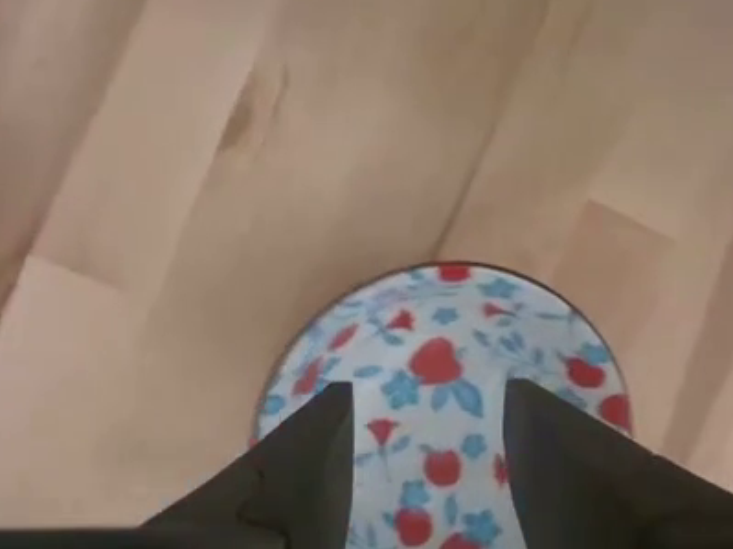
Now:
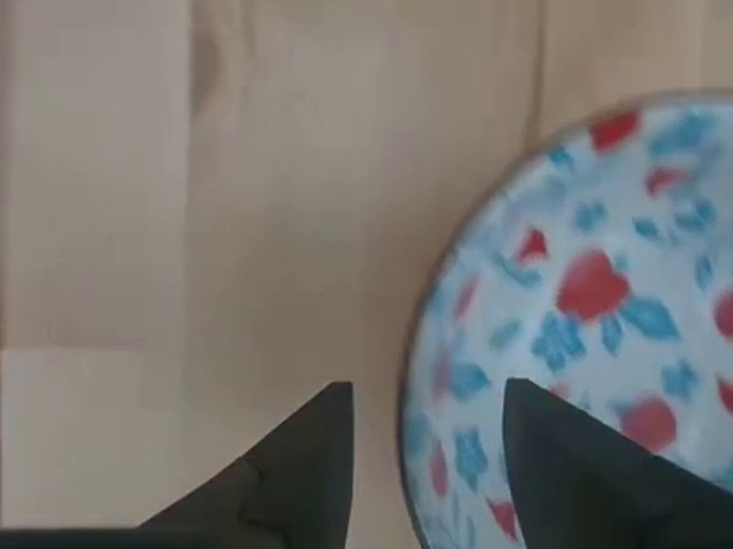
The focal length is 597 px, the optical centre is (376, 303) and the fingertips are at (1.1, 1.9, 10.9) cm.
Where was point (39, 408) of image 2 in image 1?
[39, 304]
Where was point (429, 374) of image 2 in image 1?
[294, 374]
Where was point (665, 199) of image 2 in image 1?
[494, 324]
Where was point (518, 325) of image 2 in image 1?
[378, 370]
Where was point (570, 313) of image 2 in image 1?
[416, 375]
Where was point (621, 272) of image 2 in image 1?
[459, 360]
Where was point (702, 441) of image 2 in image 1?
[473, 491]
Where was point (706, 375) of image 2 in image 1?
[491, 449]
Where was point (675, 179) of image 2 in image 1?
[501, 313]
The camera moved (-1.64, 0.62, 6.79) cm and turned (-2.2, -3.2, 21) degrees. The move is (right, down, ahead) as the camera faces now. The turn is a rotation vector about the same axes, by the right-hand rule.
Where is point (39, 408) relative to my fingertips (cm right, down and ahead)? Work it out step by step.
In image 1: (39, 304)
Lens distortion: small
Without the rotation = (39, 304) rotated by (2.2, 3.2, -21) degrees = (100, 393)
Disparity in x = 100 - 39 = 61 px
Pixels from centre = 100 - 376 = -276 px
Depth = (focal length * move right - pixels from centre * move ahead) / disparity = (597 * (-1.64) - (-276) * 6.79) / 61 = (-979.08 - (-1874.04)) / 61 = 894.96 / 61 = 14.7 cm
Right of the camera = (x - centre x) * depth / focal length = (39 - 376) * 14.7 / 597 = -8.3 cm
Down from the camera = (y - centre y) * depth / focal length = (408 - 303) * 14.7 / 597 = 2.6 cm
From the fingertips = (right, down, depth) - fingertips = (-8.3, 2.6, 14.7) - (1.1, 1.9, 10.9) = (-9.4, 0.7, 3.8) cm
Between the fingers? no
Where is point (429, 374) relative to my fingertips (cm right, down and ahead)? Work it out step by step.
In image 1: (294, 374)
Lens distortion: small
Without the rotation = (294, 374) rotated by (2.2, 3.2, -21) degrees = (354, 369)
Disparity in x = 354 - 429 = -75 px
Pixels from centre = 354 - 376 = -22 px
Depth = (focal length * move right - pixels from centre * move ahead) / disparity = (597 * (-1.64) - (-22) * 6.79) / (-75) = (-979.08 - (-149.38)) / (-75) = -829.7 / (-75) = 11.1 cm
Right of the camera = (x - centre x) * depth / focal length = (429 - 376) * 11.1 / 597 = 1.0 cm
Down from the camera = (y - centre y) * depth / focal length = (374 - 303) * 11.1 / 597 = 1.3 cm
From the fingertips = (right, down, depth) - fingertips = (1.0, 1.3, 11.1) - (1.1, 1.9, 10.9) = (-0.1, -0.6, 0.2) cm
Between the fingers? yes
